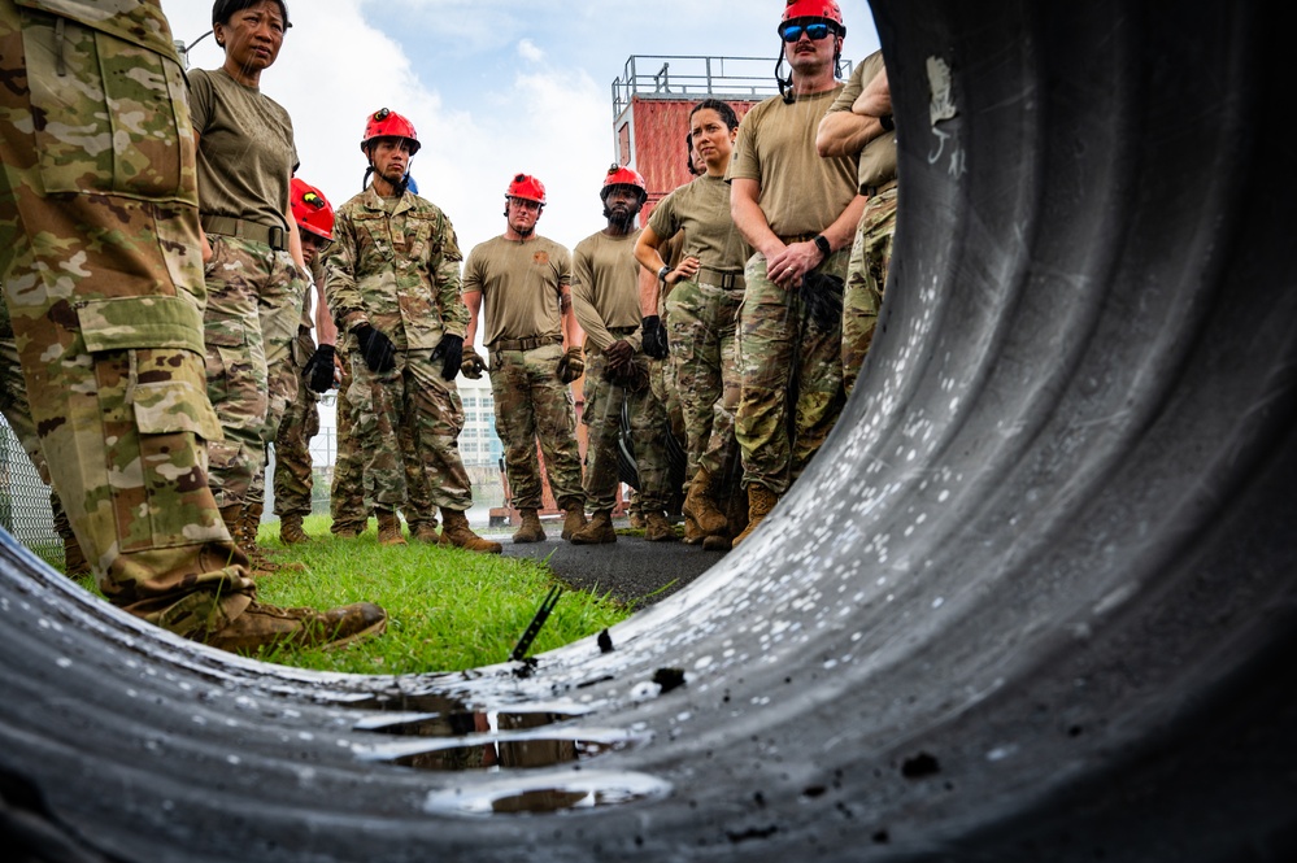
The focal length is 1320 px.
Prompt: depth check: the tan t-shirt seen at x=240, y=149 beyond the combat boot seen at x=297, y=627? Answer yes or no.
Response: yes

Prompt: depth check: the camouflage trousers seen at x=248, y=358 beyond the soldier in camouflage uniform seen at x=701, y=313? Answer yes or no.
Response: no

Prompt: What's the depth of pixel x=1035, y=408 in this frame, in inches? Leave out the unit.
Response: 70.0

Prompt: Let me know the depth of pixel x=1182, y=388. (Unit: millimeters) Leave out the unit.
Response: 1633

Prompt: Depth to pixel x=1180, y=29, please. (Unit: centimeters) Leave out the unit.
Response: 166.9

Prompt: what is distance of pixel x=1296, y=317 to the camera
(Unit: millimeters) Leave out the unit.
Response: 1551

